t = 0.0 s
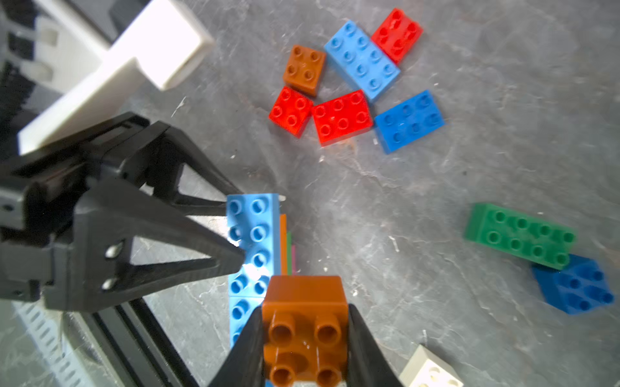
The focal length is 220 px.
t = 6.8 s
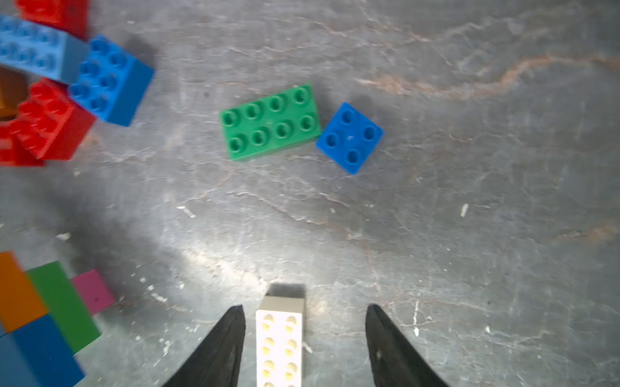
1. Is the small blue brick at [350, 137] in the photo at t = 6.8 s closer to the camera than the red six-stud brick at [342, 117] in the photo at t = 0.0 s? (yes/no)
yes
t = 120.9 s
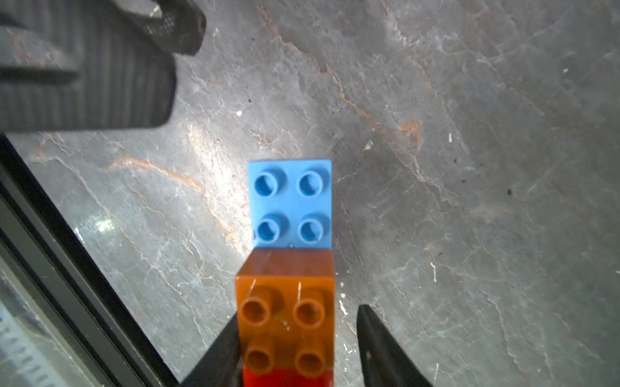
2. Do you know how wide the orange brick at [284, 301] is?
30 millimetres
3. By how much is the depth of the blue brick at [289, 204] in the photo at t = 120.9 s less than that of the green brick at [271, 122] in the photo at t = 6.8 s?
59 millimetres
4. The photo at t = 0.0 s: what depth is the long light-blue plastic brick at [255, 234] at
140 millimetres
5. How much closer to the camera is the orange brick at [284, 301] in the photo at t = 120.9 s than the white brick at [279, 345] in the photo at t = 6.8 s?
81 millimetres
